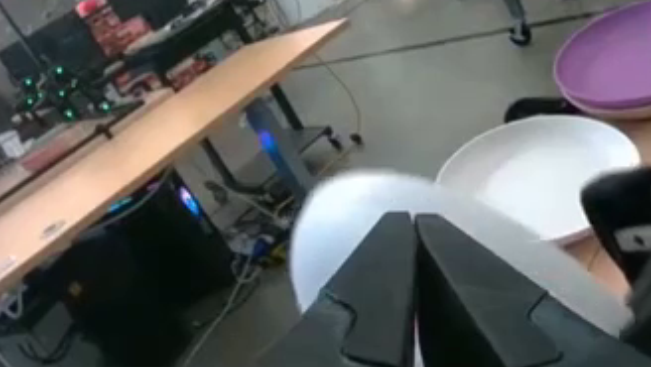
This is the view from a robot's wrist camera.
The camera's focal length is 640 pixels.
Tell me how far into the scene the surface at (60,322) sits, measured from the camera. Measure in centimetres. Around 214.6 centimetres.
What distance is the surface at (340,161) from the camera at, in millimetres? Around 3248 millimetres.
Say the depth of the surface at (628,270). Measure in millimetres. Roughly 298 millimetres from the viewpoint.
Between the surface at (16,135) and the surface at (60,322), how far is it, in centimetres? Around 120.2 centimetres.
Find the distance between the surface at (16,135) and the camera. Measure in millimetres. The depth is 2980 millimetres.
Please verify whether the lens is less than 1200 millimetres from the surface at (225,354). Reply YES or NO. NO.
